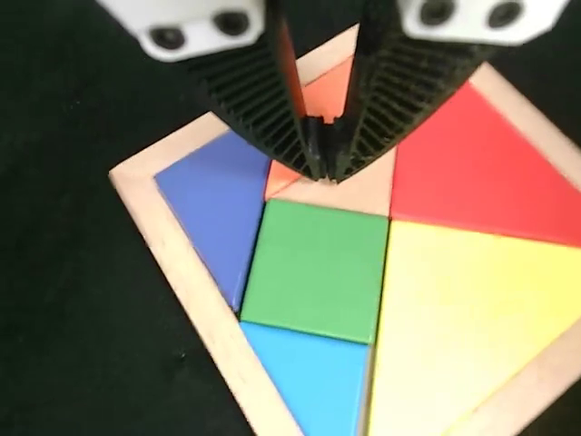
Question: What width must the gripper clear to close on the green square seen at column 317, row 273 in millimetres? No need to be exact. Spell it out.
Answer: Thirty-seven millimetres.

